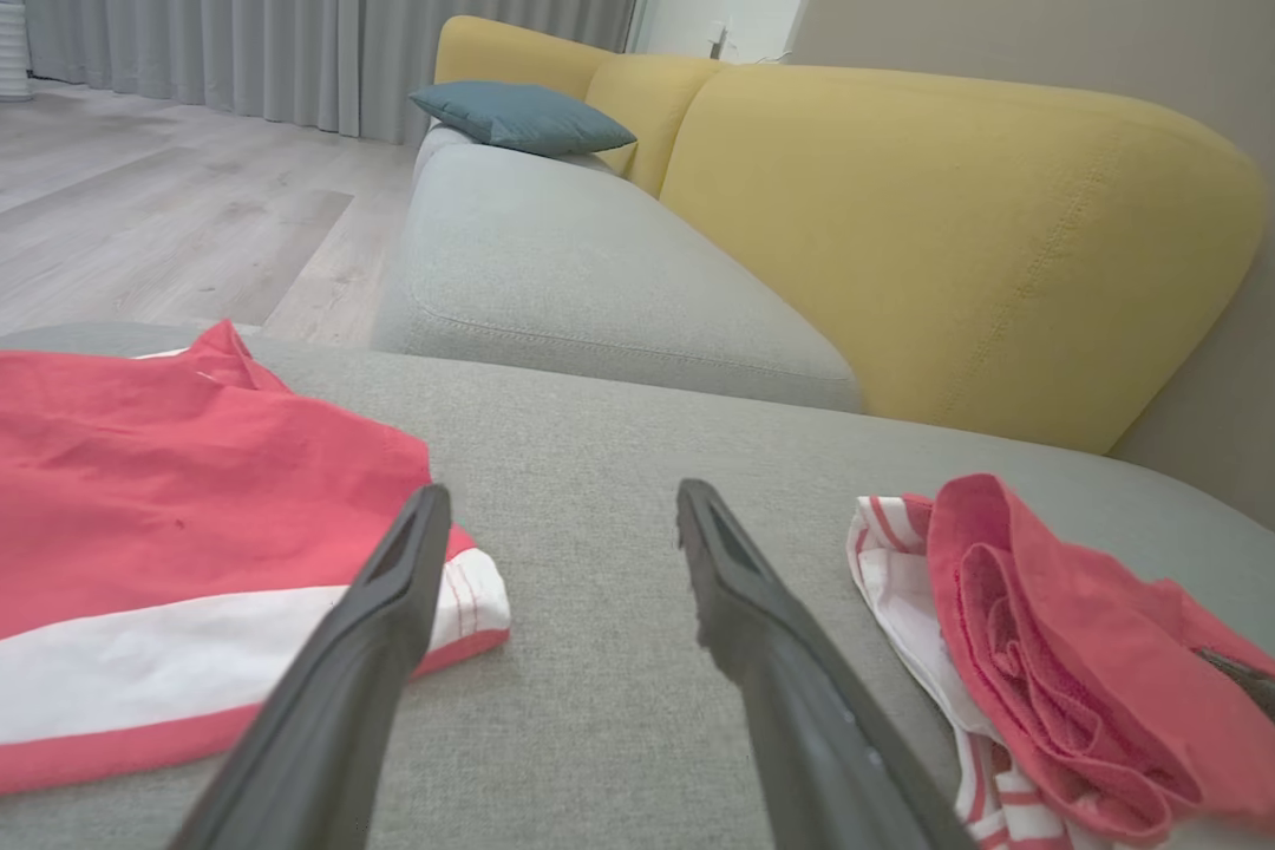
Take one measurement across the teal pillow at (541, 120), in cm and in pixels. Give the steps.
Real size ≈ 64.8 cm
Edge pixels: (413, 94), (634, 140)
Size in pixels = √((634 - 413)² + (140 - 94)²) = 226 px
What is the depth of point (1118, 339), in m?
0.588
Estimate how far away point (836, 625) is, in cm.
23.9
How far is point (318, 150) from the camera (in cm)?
268.5
